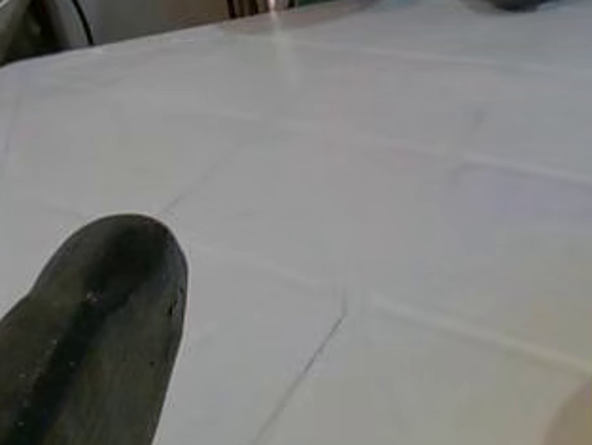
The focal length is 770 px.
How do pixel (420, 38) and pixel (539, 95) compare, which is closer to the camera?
Pixel (539, 95).

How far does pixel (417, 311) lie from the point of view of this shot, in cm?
24.8 cm.

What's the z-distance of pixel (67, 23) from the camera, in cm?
86.4 cm.

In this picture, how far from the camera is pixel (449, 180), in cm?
32.1 cm.

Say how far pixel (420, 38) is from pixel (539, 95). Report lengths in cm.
12.1 cm.

